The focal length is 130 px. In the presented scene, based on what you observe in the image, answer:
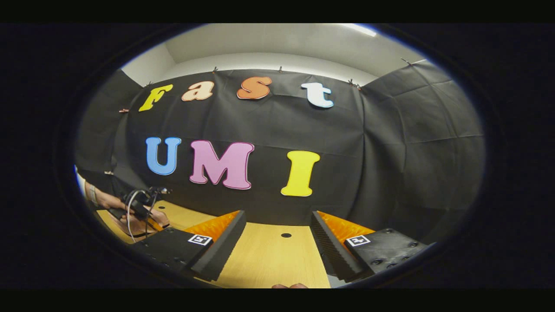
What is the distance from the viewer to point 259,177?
26.62 inches

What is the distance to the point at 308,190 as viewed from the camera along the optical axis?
68.1 centimetres

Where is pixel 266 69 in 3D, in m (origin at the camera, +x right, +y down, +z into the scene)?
(-0.076, -0.727, 0.621)

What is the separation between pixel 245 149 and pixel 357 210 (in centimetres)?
78.4

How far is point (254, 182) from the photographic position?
680mm

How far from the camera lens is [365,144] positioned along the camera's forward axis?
0.65m

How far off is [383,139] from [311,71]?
2.312ft

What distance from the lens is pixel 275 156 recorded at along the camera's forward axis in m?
0.66

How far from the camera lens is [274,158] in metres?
0.67

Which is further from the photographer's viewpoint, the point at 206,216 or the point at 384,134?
the point at 206,216

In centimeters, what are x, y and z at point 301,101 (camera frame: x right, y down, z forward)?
(12.9, -40.8, 63.6)

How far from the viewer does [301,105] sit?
63.8 centimetres

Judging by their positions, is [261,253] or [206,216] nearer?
[261,253]

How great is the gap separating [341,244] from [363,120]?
0.86 meters

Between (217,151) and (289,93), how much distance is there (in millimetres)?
550

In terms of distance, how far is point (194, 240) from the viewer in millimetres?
60

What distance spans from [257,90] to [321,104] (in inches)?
15.07

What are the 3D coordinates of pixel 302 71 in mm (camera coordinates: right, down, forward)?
(174, -748, 648)

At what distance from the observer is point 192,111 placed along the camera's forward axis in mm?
628

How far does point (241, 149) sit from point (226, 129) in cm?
15.8
